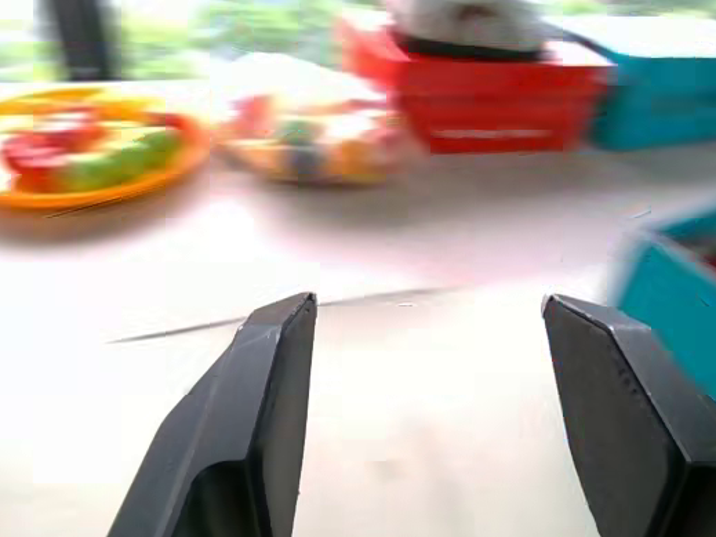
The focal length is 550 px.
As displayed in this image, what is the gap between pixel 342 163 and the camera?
0.422 meters

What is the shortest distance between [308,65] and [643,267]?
0.348m

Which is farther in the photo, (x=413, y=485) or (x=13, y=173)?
(x=13, y=173)

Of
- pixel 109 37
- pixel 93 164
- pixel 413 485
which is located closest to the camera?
pixel 413 485

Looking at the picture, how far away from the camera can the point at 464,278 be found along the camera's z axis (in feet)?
1.198

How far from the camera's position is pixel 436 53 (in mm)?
483

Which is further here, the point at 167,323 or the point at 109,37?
the point at 109,37

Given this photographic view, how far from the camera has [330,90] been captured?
0.443 meters

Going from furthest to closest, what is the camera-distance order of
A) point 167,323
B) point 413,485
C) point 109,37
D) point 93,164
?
point 109,37, point 93,164, point 167,323, point 413,485

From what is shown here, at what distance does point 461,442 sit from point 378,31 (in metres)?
0.412

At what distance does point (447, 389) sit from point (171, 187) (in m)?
0.270

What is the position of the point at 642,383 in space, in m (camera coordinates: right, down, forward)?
(0.036, 0.014, 0.066)

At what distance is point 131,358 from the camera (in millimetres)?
287

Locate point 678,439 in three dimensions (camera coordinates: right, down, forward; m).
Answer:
(0.037, 0.020, 0.059)

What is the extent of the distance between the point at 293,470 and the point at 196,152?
0.419 m

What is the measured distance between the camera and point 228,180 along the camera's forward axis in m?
0.440

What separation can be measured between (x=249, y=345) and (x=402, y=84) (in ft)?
1.419

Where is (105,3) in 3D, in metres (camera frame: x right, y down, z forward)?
(-0.327, -0.344, 0.727)

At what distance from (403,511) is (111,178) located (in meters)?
0.309

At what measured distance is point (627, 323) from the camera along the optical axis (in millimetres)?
78

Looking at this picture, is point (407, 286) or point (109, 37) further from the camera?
point (109, 37)

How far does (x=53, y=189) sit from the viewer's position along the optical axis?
1.272 ft

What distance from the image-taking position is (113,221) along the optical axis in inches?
15.16
